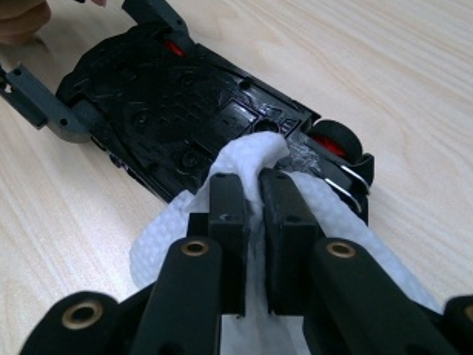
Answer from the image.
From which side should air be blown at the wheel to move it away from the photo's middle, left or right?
left
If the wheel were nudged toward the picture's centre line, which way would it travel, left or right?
left
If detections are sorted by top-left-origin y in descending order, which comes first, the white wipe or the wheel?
the white wipe
